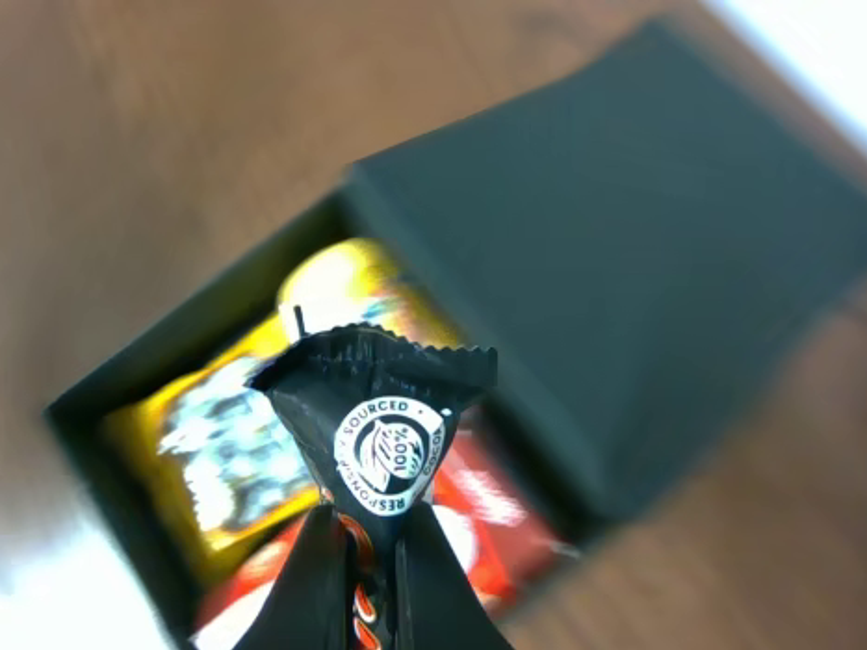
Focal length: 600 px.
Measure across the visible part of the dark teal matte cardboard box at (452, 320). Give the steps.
Real span ≈ 18.9 cm
Edge pixels: (345, 184), (615, 527)
Apparent span = √((615 - 345)² + (527 - 184)²) = 437 px
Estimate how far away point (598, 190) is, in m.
0.329
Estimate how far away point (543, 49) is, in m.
0.381
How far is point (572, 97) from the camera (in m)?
0.367
